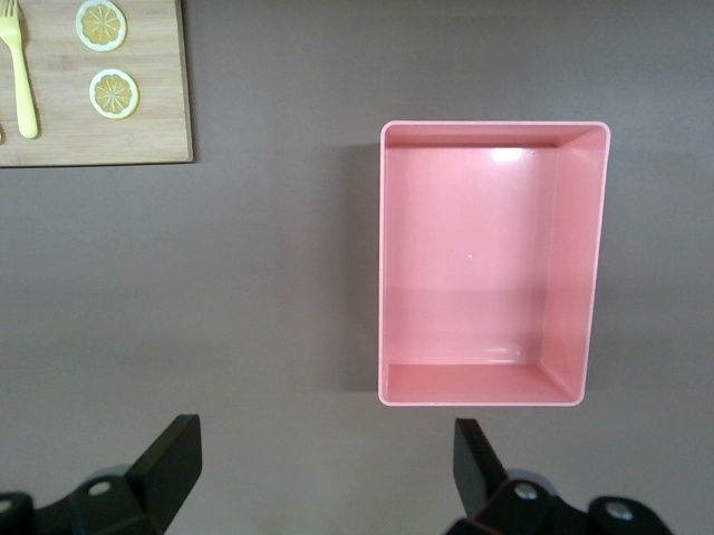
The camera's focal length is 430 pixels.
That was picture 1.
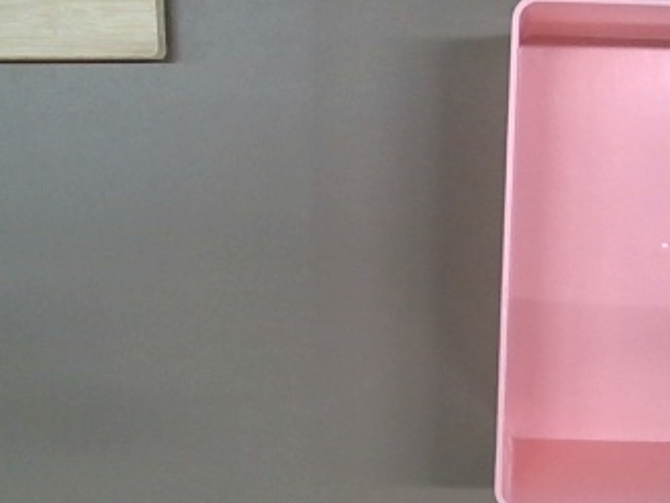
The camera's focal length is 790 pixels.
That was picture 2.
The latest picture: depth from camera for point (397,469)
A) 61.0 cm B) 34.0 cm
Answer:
A)
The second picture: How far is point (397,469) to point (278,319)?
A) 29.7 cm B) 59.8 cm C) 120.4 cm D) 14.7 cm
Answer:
D)
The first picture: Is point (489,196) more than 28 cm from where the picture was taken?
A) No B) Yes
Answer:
B)
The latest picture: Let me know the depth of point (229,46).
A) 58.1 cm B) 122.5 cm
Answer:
A)
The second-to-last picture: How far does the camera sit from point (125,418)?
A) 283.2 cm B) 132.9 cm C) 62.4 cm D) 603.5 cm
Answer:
C)
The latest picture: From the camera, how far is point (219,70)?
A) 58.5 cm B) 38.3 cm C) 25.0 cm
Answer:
A)
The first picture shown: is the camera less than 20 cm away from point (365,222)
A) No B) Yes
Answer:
A)
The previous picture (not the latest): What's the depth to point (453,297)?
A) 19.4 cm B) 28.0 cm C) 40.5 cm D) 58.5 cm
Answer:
D)
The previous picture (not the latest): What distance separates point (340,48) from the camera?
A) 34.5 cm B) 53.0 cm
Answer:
B)
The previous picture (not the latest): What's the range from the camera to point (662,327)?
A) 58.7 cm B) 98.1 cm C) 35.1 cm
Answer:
A)
